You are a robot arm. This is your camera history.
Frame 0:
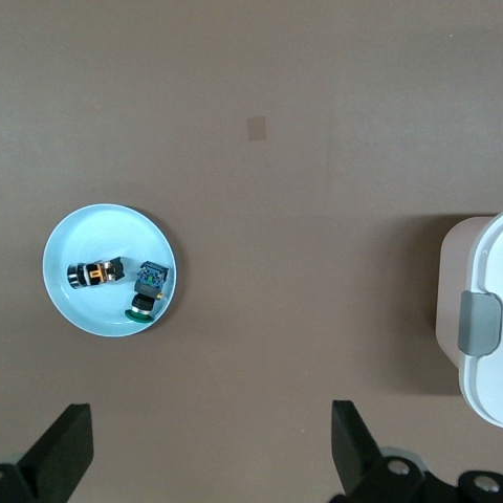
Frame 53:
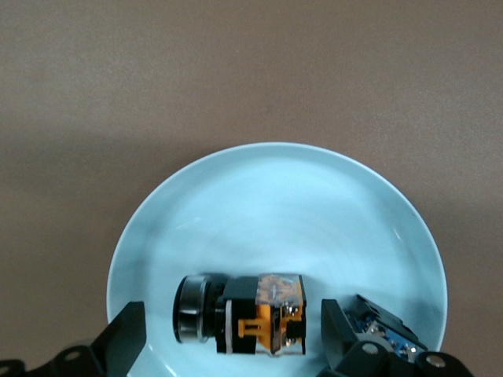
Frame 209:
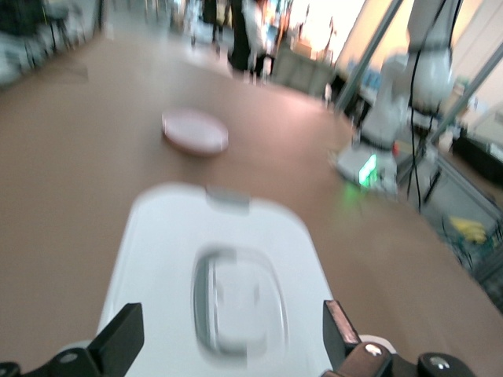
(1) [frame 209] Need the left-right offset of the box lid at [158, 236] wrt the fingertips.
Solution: 95 mm left
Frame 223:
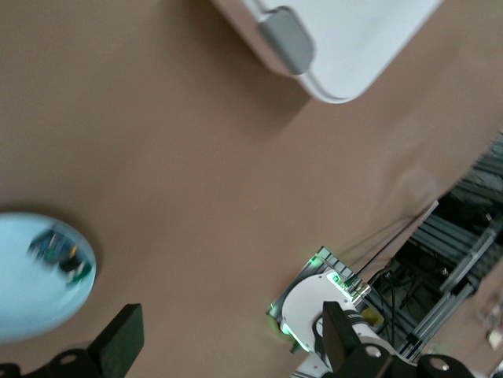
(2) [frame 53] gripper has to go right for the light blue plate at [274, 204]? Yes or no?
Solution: Yes
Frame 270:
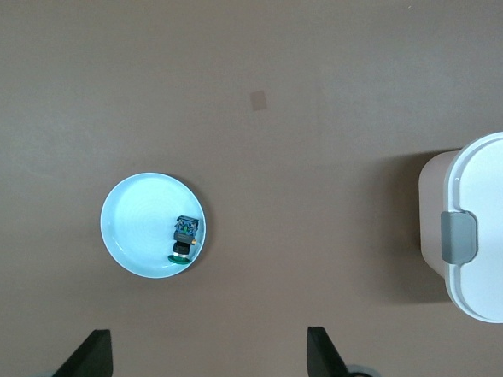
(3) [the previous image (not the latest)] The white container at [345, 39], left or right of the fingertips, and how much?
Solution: 110 mm right
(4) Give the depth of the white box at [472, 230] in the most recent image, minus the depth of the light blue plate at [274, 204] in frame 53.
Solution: 225 mm
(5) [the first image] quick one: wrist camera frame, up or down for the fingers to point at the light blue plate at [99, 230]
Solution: Up
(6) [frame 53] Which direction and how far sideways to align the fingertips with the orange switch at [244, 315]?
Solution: 6 mm right
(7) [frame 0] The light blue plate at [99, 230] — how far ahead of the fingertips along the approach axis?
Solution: 400 mm
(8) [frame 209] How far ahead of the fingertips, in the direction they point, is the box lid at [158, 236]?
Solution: 170 mm
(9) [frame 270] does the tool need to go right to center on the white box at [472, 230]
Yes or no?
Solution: Yes
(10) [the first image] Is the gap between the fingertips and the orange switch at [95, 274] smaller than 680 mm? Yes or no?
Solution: Yes
